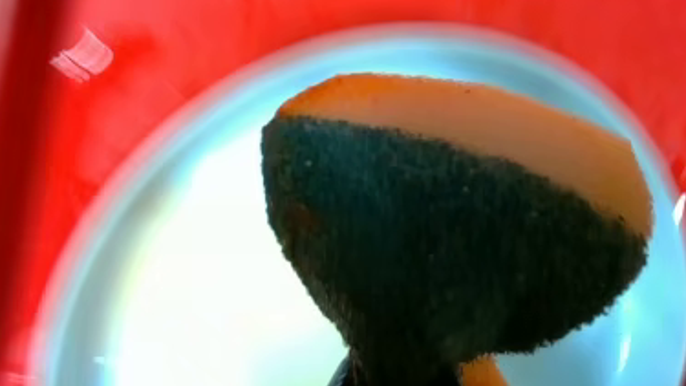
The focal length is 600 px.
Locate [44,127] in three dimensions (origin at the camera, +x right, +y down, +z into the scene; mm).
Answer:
(-70, -16, 147)

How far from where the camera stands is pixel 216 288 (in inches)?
6.50

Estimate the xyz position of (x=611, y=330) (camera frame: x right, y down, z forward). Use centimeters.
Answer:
(9.2, 4.7, 19.7)

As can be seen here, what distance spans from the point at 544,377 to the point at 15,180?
0.540ft

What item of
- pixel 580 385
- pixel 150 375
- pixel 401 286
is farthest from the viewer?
pixel 580 385

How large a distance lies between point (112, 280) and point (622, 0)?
16.8cm

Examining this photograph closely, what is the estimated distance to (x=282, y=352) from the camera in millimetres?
173

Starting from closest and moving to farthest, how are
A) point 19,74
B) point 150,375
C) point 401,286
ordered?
point 401,286 → point 19,74 → point 150,375

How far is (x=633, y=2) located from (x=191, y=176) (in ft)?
0.467

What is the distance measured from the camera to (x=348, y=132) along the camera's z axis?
75 millimetres

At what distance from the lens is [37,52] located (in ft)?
0.469

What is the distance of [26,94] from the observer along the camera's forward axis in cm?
14.4

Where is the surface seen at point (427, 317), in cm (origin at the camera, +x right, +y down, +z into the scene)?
(1.1, 1.6, 7.6)

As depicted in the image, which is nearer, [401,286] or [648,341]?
[401,286]

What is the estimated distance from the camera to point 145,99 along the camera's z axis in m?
0.151

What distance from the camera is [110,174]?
0.153 m

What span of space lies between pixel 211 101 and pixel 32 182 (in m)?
0.046

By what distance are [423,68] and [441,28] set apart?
1.2 cm

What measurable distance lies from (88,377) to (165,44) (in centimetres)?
8.9

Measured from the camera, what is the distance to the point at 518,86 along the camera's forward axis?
173 millimetres

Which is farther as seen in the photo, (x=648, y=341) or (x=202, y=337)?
(x=648, y=341)

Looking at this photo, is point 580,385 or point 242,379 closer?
point 242,379

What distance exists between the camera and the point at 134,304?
0.161 meters
